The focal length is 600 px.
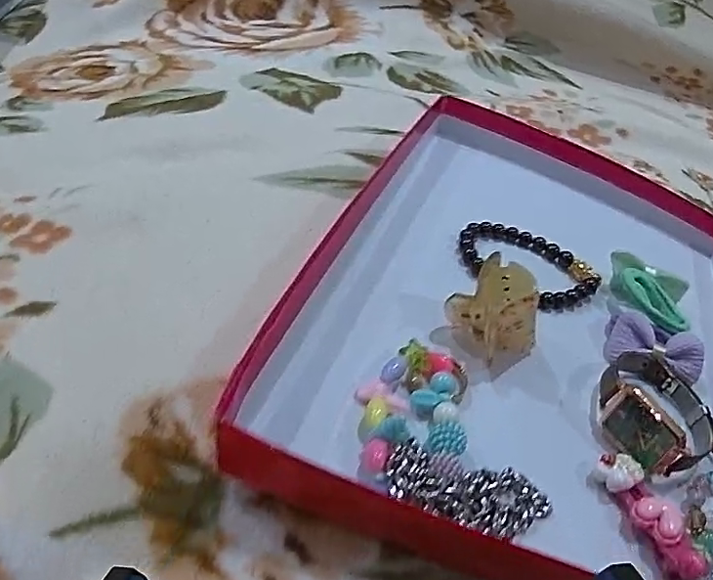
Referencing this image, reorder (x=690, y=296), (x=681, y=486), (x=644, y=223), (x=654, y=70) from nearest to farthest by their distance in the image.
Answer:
(x=681, y=486) → (x=690, y=296) → (x=644, y=223) → (x=654, y=70)

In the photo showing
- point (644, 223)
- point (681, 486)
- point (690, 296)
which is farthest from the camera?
point (644, 223)

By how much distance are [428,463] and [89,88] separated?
400mm

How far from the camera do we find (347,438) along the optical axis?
198 mm

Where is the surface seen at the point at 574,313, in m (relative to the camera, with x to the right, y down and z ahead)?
(0.104, 0.009, 0.276)

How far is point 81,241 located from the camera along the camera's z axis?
28.3 cm

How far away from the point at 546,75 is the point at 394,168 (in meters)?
0.315

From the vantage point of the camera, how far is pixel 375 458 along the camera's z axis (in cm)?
18.4

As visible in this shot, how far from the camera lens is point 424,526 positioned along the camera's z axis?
0.518 ft

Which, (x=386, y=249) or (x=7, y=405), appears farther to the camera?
(x=386, y=249)

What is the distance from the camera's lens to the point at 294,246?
284 millimetres

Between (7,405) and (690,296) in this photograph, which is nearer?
(7,405)

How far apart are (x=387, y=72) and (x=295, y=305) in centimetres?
33.9

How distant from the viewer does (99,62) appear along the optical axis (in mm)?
458

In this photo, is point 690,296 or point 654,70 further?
point 654,70

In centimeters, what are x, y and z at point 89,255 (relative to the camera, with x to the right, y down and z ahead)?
(-13.0, -2.1, 27.5)

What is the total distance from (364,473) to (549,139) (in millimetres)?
269

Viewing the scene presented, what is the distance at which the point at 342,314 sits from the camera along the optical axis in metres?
0.243

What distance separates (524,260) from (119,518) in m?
0.223

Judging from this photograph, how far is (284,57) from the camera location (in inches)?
19.11

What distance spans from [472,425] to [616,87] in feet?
1.560

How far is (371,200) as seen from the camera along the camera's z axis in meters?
0.285

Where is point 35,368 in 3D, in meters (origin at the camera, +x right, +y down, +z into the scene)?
(-0.133, 0.027, 0.223)
